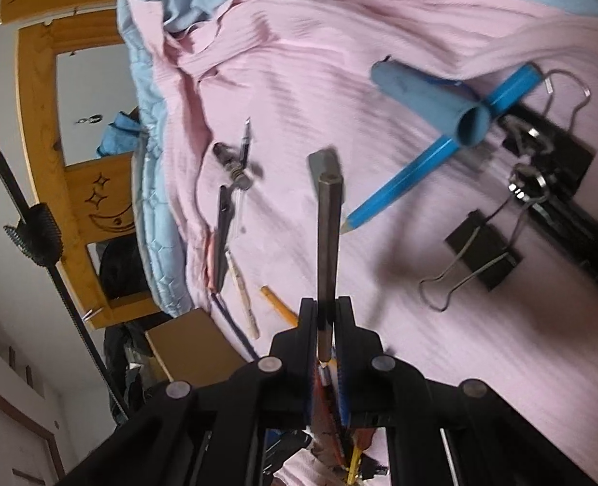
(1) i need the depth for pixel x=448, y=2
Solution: 6.9 cm
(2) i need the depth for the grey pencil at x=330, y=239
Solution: 9.5 cm
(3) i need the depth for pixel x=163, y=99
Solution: 29.3 cm
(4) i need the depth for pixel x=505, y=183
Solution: 8.1 cm
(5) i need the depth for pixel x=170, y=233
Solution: 36.1 cm
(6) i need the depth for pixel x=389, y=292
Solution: 14.1 cm
